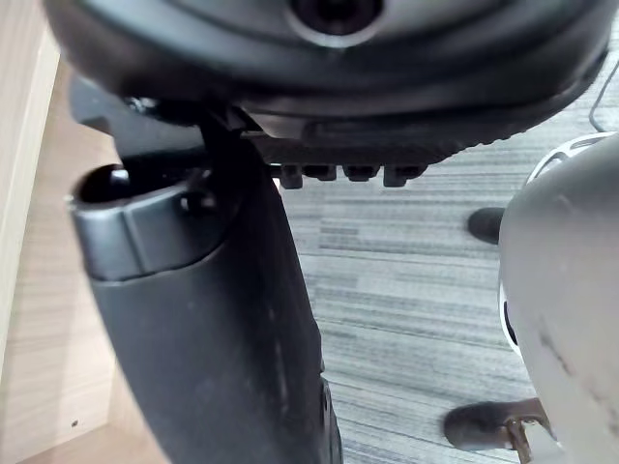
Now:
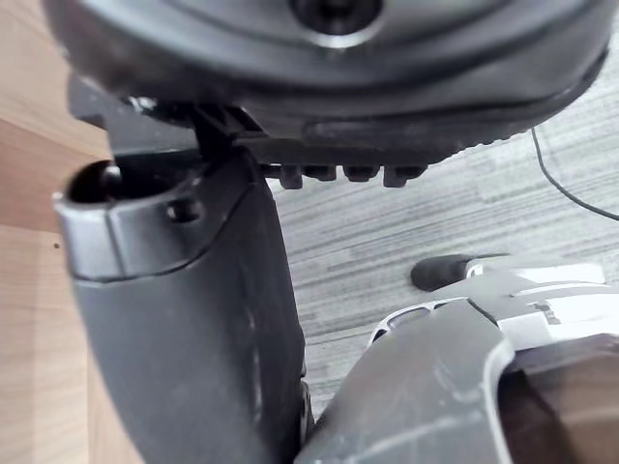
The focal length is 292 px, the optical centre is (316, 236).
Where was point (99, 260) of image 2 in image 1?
moved
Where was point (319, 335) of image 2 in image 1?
[357, 251]
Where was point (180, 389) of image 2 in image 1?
moved
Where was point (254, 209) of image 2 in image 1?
on the gripper
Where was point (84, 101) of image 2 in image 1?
on the gripper
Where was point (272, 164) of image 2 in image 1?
on the gripper
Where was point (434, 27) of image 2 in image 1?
on the gripper
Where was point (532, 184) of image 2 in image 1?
out of view
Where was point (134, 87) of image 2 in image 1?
on the gripper
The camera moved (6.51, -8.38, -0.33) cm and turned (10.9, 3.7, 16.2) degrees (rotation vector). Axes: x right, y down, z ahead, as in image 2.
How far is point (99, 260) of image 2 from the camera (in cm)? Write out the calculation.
In image 1: it moved, so can't triangulate
Depth ≈ 4.6 cm
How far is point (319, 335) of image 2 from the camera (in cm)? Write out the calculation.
In image 1: (357, 251)
Lens distortion: small
With the camera's turn undone = (357, 251) rotated by (-10.9, -3.7, -16.2) degrees = (349, 297)
Shift in y = 297 - 335 = -38 px
Pixels from centre = 297 - 236 = 61 px
Depth = (focal length · move down - pixels from centre · move ahead) / shift = (292 · (-8.38) - 61 · (-0.33)) / (-38) = (-2446.96 - (-20.13)) / (-38) = -2426.83 / (-38) = 63.9 cm
